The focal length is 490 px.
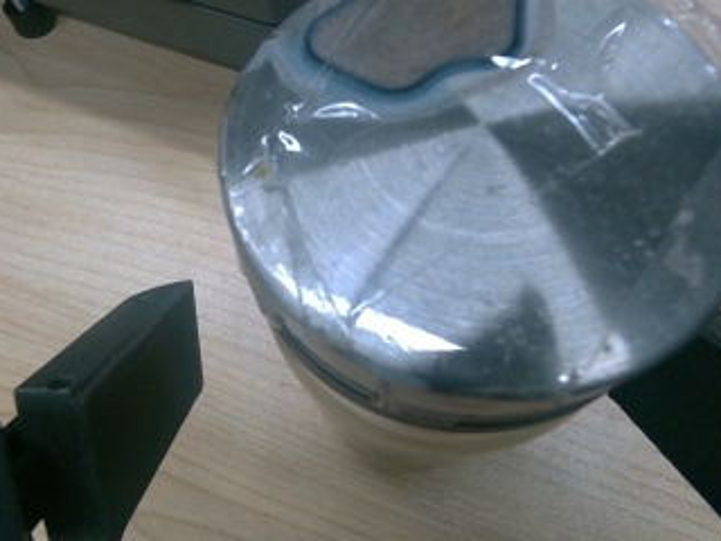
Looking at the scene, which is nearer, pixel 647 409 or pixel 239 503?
pixel 647 409

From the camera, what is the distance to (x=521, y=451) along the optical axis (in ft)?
0.443

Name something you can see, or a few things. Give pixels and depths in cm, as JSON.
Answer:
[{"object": "metal-lidded jar", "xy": [483, 215], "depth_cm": 4.6}]

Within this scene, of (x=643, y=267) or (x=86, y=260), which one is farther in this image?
(x=86, y=260)

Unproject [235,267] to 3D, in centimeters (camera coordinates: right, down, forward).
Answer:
(-4.1, -0.1, 16.1)

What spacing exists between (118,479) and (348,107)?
57 mm

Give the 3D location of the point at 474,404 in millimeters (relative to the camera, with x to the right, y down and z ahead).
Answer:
(10, 12, 43)

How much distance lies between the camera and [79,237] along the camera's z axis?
0.167 metres

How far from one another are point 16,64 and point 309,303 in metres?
0.225

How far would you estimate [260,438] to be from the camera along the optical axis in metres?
0.139

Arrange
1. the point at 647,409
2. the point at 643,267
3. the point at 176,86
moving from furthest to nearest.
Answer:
the point at 176,86
the point at 647,409
the point at 643,267

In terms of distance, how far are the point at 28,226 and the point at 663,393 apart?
0.629 feet

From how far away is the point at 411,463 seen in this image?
0.135 meters

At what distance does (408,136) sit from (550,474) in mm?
118

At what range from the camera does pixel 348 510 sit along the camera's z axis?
13.1 cm

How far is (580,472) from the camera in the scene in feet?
0.435

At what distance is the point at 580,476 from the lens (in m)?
0.132

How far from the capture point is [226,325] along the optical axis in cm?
15.3
